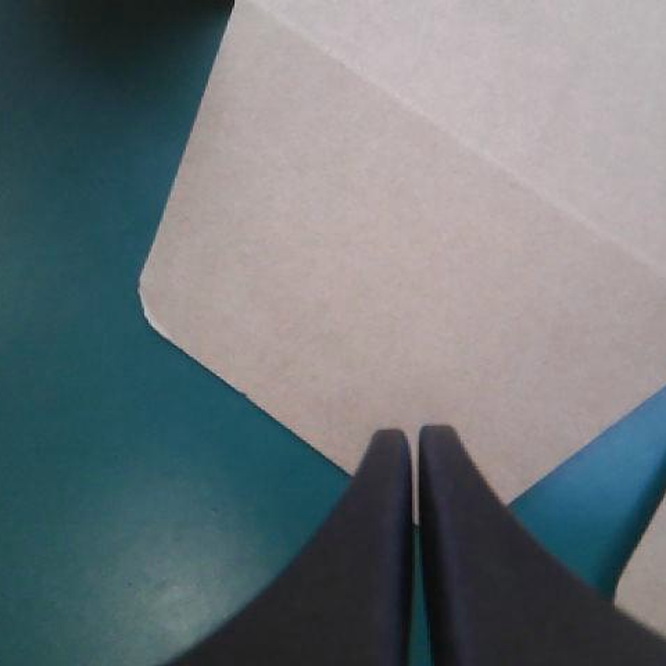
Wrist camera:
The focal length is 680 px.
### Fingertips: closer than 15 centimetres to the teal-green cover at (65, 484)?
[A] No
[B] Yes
B

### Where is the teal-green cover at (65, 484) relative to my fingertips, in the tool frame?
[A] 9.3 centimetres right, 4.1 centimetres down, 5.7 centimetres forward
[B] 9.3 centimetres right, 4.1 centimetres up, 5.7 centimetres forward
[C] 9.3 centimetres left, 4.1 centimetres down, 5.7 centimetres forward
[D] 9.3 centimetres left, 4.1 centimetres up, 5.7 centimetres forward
C

